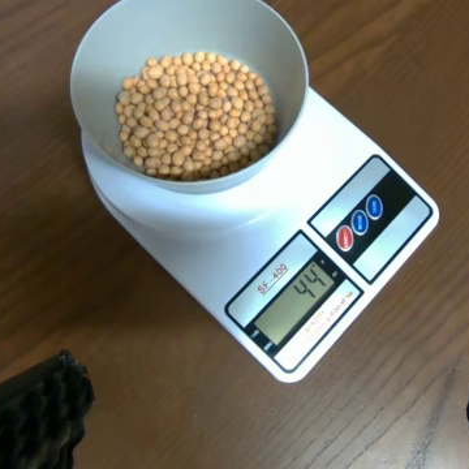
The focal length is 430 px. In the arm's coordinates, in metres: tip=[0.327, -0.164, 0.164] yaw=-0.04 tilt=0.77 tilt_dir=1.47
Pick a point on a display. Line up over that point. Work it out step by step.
Display: at (310, 285)
Spot straight below the gripper: (265, 374)
Gap right in the picture ≈ 0.025 m
Gap up in the picture ≈ 0.052 m
Picture right, in the arm's axes = (cos(yaw), sin(yaw)) = (cos(-0.04), sin(-0.04)) = (0.999, -0.040)
Picture up, in the arm's axes = (-sin(yaw), cos(yaw)) = (0.040, 0.999)
Move = gap right * picture right + gap up * picture up = 0.025 * (0.999, -0.040) + 0.052 * (0.040, 0.999) = (0.027, 0.051) m
Target = tip + move = (0.327, -0.164) + (0.027, 0.051) = (0.354, -0.113) m
Distance to move = sqrt(0.027^2 + 0.051^2) = 0.058 m
Lined up before moving (within 0.02 m)? 0.058 >= 0.02, so no
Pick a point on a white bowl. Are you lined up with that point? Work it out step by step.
White bowl: at (145, 28)
Spot straight below the gripper: (265, 374)
Gap right in the picture ≈ -0.075 m
Gap up in the picture ≈ 0.186 m
Picture right, in the arm's axes = (cos(yaw), sin(yaw)) = (cos(-0.04), sin(-0.04)) = (0.999, -0.040)
Picture up, in the arm's axes = (-sin(yaw), cos(yaw)) = (0.040, 0.999)
Move = gap right * picture right + gap up * picture up = -0.075 * (0.999, -0.040) + 0.186 * (0.040, 0.999) = (-0.067, 0.189) m
Target = tip + move = (0.327, -0.164) + (-0.067, 0.189) = (0.260, 0.025) m
Distance to move = sqrt((-0.067)^2 + 0.189^2) = 0.201 m
Lined up (within 0.02 m)? 0.201 >= 0.02, so no
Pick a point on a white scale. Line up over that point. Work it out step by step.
White scale: at (284, 248)
Spot straight below the gripper: (265, 374)
Gap right in the picture ≈ 0.009 m
Gap up in the picture ≈ 0.073 m
Picture right, in the arm's axes = (cos(yaw), sin(yaw)) = (cos(-0.04), sin(-0.04)) = (0.999, -0.040)
Picture up, in the arm's axes = (-sin(yaw), cos(yaw)) = (0.040, 0.999)
Move = gap right * picture right + gap up * picture up = 0.009 * (0.999, -0.040) + 0.073 * (0.040, 0.999) = (0.012, 0.073) m
Target = tip + move = (0.327, -0.164) + (0.012, 0.073) = (0.339, -0.091) m
Distance to move = sqrt(0.012^2 + 0.073^2) = 0.074 m
Lined up before moving (within 0.02 m)? 0.074 >= 0.02, so no
